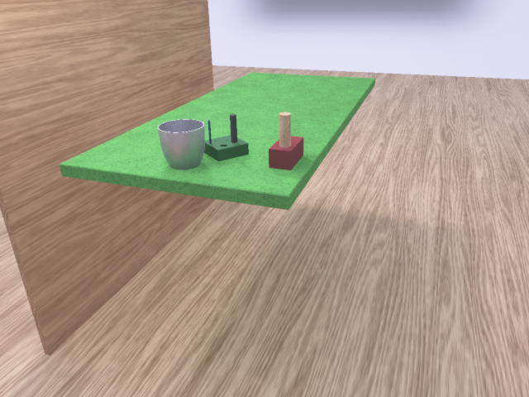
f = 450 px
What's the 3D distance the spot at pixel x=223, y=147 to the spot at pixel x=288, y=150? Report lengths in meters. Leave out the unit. 0.153
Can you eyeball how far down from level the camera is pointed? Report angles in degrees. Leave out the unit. 26
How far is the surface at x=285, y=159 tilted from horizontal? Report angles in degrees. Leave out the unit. 90
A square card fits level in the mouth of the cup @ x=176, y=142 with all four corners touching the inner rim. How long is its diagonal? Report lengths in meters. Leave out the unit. 0.093
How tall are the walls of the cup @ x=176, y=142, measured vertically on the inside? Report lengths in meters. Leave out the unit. 0.082
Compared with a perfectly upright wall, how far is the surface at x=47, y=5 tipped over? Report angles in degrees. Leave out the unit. 0
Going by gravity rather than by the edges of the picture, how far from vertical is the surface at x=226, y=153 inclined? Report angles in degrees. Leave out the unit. 1
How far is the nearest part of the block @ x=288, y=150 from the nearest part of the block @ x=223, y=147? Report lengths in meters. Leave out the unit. 0.071
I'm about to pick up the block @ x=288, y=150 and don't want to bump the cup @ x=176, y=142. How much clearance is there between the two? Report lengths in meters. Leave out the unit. 0.136
